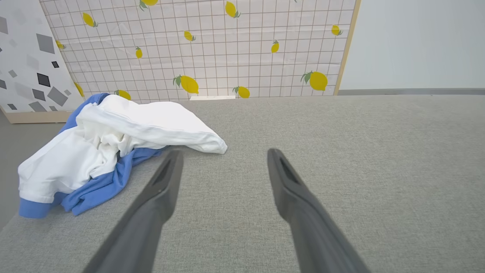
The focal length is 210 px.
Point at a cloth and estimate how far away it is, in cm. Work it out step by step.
Pixel: (118, 125)
Endpoints: (20, 182), (189, 111)
Apparent span = sqrt((189 - 20)^2 + (182 - 111)^2) = 183 px
Physical span: about 25.5 cm
Distance from the camera = focal length * physical span / apparent span = 210 * 25.5 / 183 = 29.3 cm
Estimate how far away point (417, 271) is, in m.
0.192
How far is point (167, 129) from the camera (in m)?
0.295
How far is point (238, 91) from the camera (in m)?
1.013
